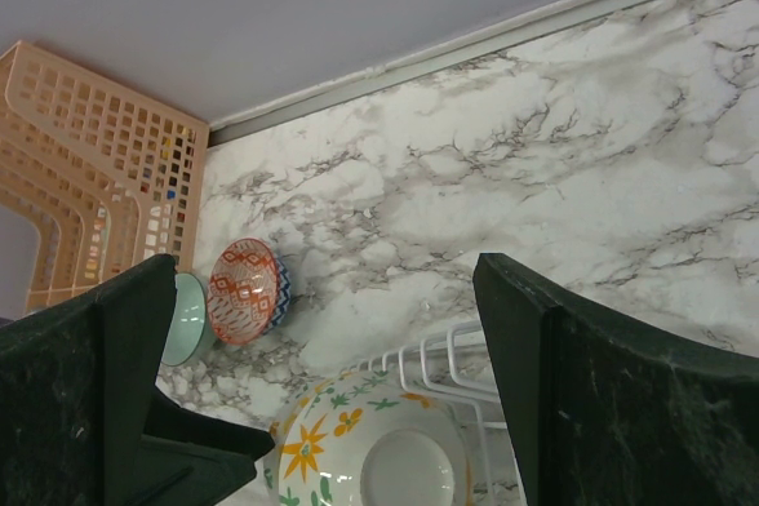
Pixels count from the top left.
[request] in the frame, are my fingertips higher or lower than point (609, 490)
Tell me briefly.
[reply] In the frame, the fingertips appear higher than point (609, 490).
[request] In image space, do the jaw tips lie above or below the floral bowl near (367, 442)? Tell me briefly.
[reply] In the image, the jaw tips are above the floral bowl near (367, 442).
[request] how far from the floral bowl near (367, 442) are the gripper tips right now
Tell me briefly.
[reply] The Euclidean distance from the gripper fingertips to the floral bowl near (367, 442) is 0.159m.
